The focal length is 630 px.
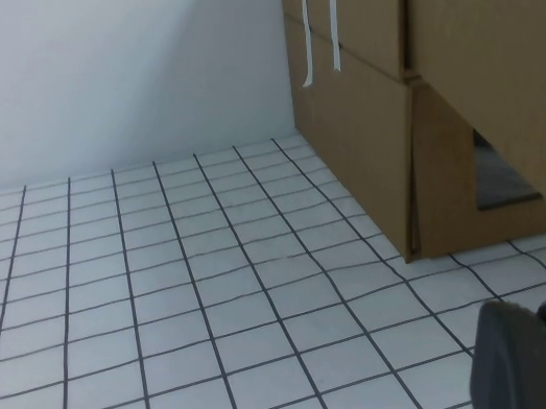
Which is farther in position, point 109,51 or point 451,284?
point 109,51

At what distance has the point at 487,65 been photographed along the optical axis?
12.13 inches

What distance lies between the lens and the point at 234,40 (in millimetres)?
718

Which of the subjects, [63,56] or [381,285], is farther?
[63,56]

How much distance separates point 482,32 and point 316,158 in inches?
15.88

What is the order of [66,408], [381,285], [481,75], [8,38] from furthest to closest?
[8,38] → [381,285] → [66,408] → [481,75]

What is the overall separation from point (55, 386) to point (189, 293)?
118mm

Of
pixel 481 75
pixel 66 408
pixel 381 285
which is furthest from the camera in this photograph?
pixel 381 285

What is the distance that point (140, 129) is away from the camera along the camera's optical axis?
73.8 cm

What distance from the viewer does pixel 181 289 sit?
492 mm

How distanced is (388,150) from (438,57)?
120mm

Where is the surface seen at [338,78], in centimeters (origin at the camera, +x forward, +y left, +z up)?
(56.0, -5.8, 11.1)

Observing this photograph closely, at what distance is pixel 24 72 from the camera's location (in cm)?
68.5

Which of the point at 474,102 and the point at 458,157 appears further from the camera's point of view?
the point at 458,157

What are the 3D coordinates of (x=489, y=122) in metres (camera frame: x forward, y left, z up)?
(0.318, -0.108, 0.041)

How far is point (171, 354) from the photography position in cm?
42.2

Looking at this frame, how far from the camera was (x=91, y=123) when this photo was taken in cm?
72.3

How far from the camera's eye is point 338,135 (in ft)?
1.96

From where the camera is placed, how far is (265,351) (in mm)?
411

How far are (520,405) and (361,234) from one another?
46.4 cm

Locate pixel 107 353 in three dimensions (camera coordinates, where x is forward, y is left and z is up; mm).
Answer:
(432, 113, -101)

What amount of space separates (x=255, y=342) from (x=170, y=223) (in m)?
0.21

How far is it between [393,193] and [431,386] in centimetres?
16.5
